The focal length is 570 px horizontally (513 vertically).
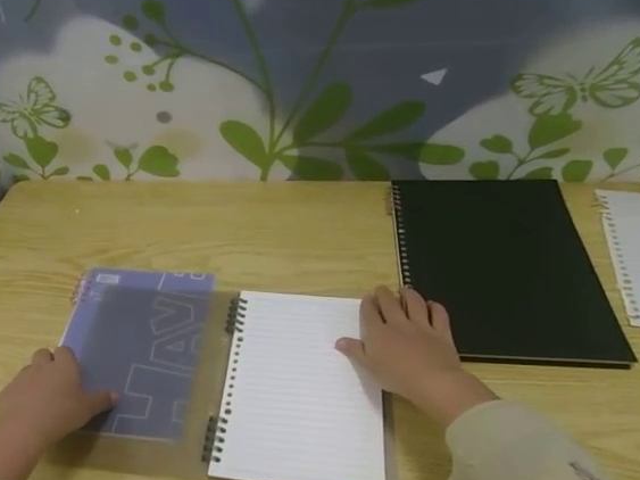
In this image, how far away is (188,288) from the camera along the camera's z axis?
604 millimetres

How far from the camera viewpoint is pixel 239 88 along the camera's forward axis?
63.0cm

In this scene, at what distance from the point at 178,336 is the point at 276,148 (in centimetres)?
28.7

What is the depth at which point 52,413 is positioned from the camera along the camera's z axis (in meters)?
0.40

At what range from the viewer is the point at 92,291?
59.6 cm

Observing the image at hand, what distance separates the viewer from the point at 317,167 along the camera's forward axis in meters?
0.73

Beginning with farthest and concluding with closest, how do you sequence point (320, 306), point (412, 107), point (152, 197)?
point (152, 197) → point (412, 107) → point (320, 306)

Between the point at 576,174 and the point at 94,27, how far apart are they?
564mm

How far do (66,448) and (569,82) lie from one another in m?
0.60

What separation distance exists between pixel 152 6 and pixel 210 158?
0.738 feet

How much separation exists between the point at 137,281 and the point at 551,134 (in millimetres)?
483

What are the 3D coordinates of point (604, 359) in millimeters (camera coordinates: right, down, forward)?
(241, 115, 550)

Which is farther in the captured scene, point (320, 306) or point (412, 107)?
point (412, 107)

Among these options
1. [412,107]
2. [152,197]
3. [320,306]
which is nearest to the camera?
[320,306]

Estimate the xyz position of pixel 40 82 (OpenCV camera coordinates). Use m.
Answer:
(-0.329, -0.210, 0.635)

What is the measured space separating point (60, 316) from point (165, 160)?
27.0 centimetres

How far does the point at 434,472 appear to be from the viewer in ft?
1.56

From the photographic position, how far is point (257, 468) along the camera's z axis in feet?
1.50

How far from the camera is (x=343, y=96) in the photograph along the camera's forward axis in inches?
25.01

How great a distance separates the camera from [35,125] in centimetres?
68.1

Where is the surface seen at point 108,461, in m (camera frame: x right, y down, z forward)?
(-0.180, 0.213, 0.467)
